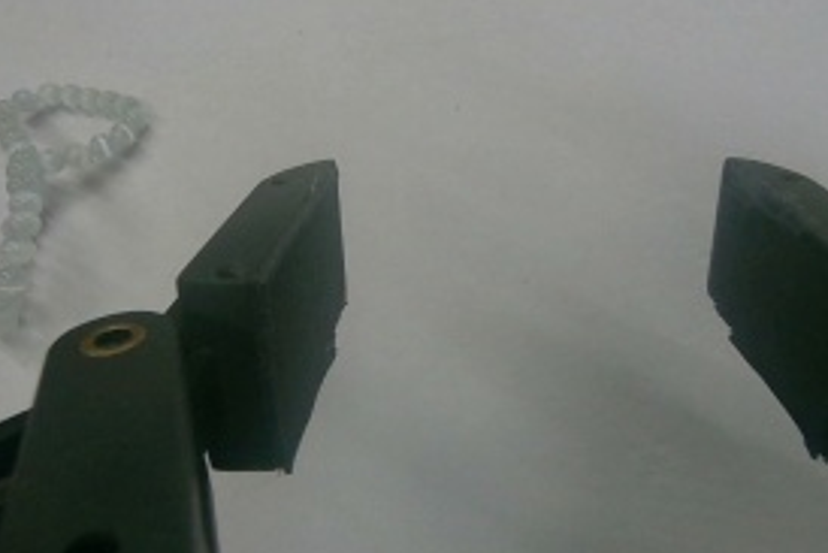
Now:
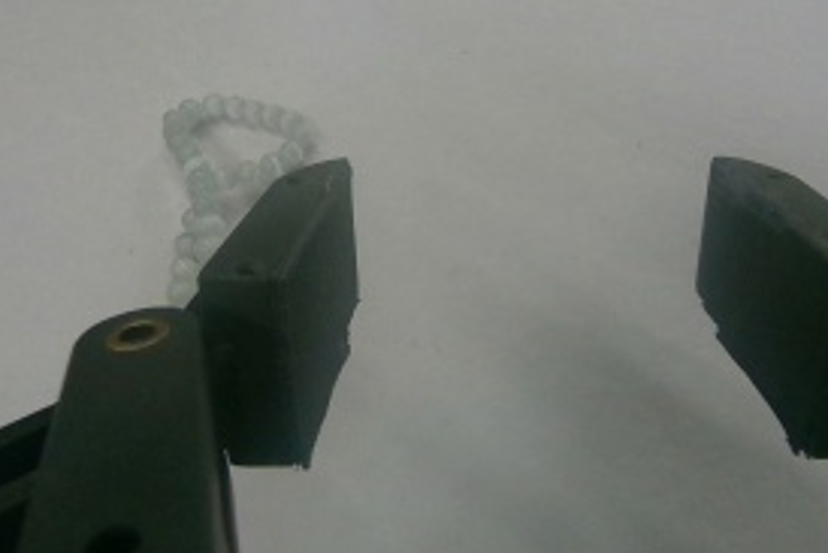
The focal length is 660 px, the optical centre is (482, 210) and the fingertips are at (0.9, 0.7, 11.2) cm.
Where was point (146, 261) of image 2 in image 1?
out of view
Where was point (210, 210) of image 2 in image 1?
[25, 188]
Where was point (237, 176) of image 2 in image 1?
[64, 158]
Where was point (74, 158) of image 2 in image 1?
out of view
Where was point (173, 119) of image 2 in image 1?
[4, 109]
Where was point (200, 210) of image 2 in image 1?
[15, 188]
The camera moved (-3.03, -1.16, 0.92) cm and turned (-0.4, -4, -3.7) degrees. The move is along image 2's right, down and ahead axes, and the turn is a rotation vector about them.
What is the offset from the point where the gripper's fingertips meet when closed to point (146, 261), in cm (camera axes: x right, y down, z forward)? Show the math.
Match in image 1: out of view, so can't triangulate
Depth ≈ 15.3 cm
Right of the camera = (x − centre x) × depth ÷ focal length = (146 − 482) × 15.3 ÷ 660 = -7.8 cm
Down from the camera = (y − centre y) × depth ÷ focal length = (261 − 210) × 15.3 ÷ 660 = 1.2 cm
From the fingertips = (right, down, depth) − fingertips = (-7.8, 1.2, 15.3) − (0.9, 0.7, 11.2) = (-8.7, 0.5, 4.1) cm
Between the fingers? no
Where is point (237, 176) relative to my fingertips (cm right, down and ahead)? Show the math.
Match in image 1: (64, 158)
Lens distortion: small
Corrected for the turn = (64, 158) rotated by (0.4, 4, 3.7) degrees = (130, 131)
Shift in x = 130 − 237 = -107 px
Pixels from centre = 130 − 482 = -352 px
Depth = (focal length × move right − pixels from centre × move ahead) ÷ shift = (660 × (-3.03) − (-352) × 0.92) ÷ (-107) = (-1999.8 − (-323.84)) ÷ (-107) = -1675.96 ÷ (-107) = 15.7 cm
Right of the camera = (x − centre x) × depth ÷ focal length = (237 − 482) × 15.7 ÷ 660 = -5.8 cm
Down from the camera = (y − centre y) × depth ÷ focal length = (176 − 210) × 15.7 ÷ 660 = -0.8 cm
From the fingertips = (right, down, depth) − fingertips = (-5.8, -0.8, 15.7) − (0.9, 0.7, 11.2) = (-6.7, -1.5, 4.5) cm
Between the fingers? no
